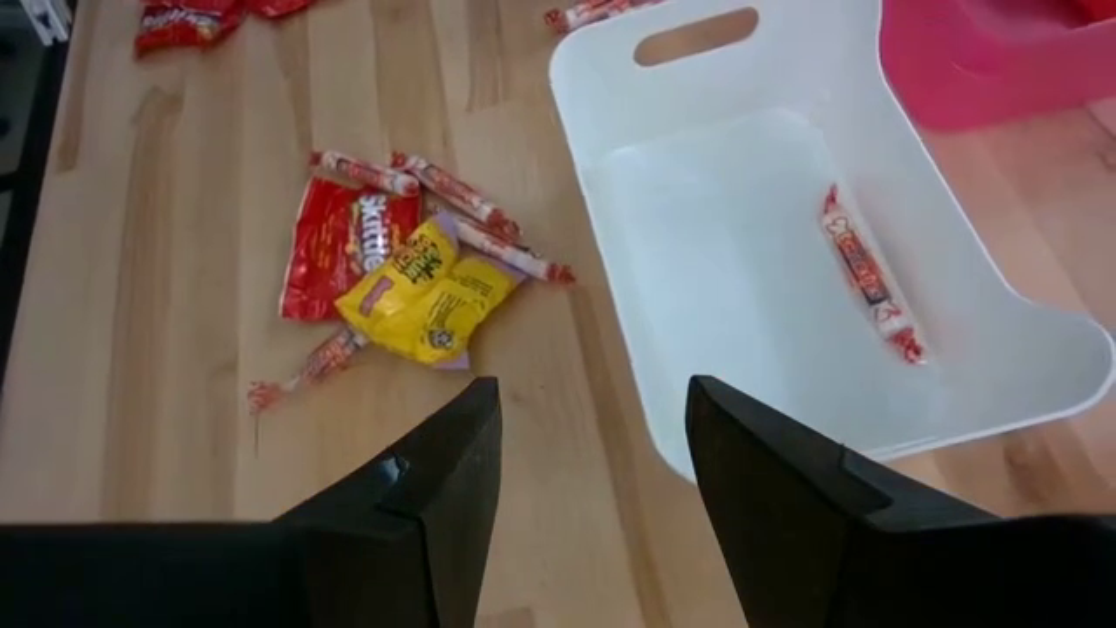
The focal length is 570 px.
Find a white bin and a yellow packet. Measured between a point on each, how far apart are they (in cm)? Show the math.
White bin: at (719, 136), depth ~ 29.8 cm
Yellow packet: at (393, 286), depth ~ 26.9 cm
Difference across the image ~ 18.2 cm
Depth difference = 29.8 - 26.9 = 2.9 cm
Total distance = sqrt(difference across the image**2 + depth difference**2) = sqrt(18.2**2 + 2.9**2) = 18.4 cm
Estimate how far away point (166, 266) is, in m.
0.328
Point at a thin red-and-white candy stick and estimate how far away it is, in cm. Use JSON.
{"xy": [374, 175], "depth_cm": 31.4}
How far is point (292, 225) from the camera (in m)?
0.325
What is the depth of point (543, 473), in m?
0.253
